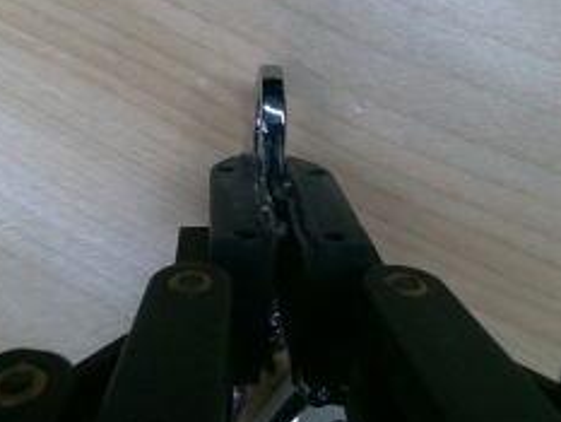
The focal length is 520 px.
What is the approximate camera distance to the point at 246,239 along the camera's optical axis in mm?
77

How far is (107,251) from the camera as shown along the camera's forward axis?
10.9cm

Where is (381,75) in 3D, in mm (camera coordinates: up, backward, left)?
(28, -109, -20)

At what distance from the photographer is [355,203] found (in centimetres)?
11.2

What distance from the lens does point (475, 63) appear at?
11.0 cm

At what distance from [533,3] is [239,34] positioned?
2.35 inches

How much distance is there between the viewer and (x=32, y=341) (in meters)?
0.110

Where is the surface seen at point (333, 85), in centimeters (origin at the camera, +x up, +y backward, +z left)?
(2.6, -10.8, -1.1)

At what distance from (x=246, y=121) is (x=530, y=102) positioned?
59 millimetres

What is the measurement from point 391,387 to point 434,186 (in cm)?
5.6

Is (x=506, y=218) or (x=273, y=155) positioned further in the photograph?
(x=506, y=218)

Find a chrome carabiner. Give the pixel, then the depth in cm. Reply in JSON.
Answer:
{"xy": [270, 104], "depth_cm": 8.5}

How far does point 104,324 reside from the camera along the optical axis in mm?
111

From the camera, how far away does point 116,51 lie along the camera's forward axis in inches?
4.01

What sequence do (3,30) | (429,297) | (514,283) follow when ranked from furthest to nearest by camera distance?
(514,283) > (3,30) > (429,297)

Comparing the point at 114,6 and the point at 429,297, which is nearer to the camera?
the point at 429,297

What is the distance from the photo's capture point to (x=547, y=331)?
0.122m

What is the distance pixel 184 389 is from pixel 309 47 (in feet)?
0.244
